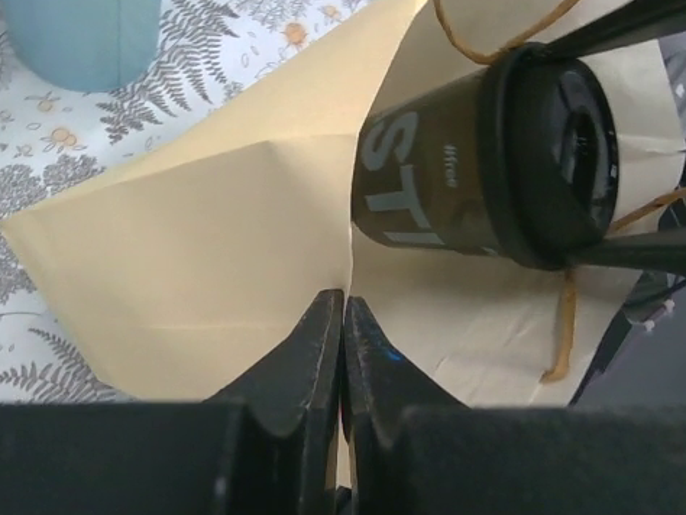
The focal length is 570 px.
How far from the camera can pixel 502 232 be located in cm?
19.7

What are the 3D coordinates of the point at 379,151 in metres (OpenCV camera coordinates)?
(0.016, -0.045, 0.237)

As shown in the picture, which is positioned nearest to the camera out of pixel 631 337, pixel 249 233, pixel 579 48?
pixel 249 233

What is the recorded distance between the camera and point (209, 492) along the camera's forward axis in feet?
0.101

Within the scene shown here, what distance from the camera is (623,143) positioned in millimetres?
260

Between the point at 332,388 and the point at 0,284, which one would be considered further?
the point at 0,284

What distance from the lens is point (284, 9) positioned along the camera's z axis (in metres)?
0.490

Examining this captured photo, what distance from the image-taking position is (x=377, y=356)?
99mm

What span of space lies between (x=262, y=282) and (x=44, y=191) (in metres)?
0.292

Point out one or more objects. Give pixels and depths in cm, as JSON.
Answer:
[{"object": "light blue cup", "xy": [77, 2], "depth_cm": 31.9}, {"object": "brown coffee cup", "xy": [424, 182], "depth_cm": 21.6}]

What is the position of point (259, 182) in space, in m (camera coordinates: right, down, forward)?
(-0.023, -0.021, 0.156)

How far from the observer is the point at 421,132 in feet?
0.710

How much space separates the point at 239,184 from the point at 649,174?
194 mm

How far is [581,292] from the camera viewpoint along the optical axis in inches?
9.24

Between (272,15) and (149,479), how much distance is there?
0.508 metres

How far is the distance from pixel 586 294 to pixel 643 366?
0.386m

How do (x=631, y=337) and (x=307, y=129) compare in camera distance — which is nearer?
(x=307, y=129)

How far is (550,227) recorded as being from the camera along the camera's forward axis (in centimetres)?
19.6
